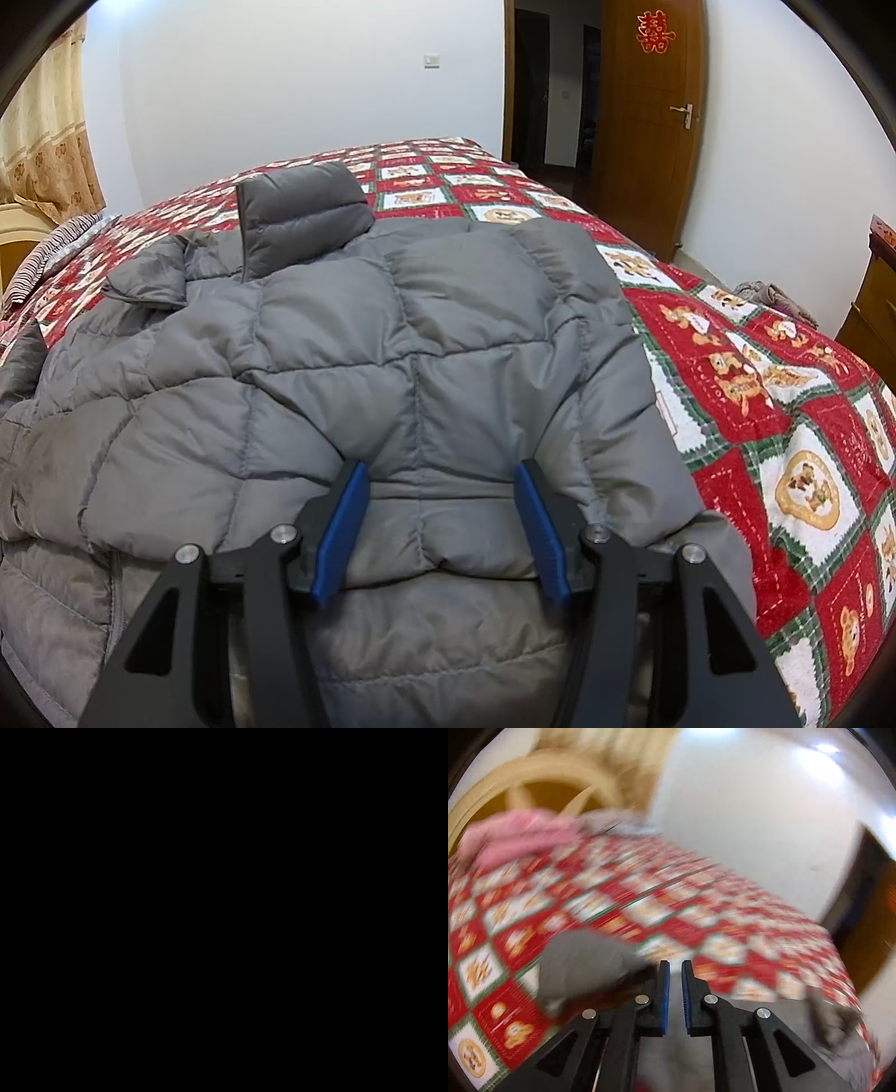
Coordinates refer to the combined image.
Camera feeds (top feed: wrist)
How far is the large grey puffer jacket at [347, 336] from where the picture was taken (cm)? about 12.0 centimeters
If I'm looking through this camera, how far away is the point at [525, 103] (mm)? about 2485 millimeters
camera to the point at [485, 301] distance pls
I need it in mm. about 130 millimeters
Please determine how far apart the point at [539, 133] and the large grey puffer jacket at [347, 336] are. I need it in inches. about 149.4 inches
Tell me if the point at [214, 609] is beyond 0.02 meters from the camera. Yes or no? yes
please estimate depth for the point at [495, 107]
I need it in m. about 1.510 meters
